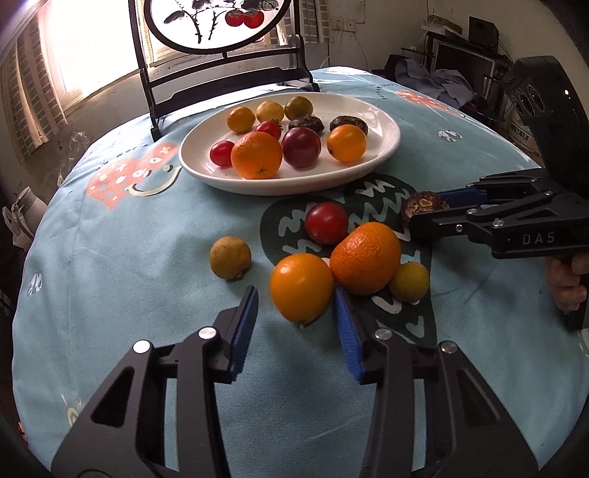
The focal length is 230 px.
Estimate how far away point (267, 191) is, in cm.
16.8
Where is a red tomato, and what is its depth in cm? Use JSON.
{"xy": [326, 221], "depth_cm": 14.8}
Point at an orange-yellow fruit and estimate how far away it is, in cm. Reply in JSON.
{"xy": [364, 261], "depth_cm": 11.3}
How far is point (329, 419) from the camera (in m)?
0.086
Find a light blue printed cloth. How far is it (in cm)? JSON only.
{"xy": [117, 271], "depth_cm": 14.4}
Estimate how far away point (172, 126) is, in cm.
35.7
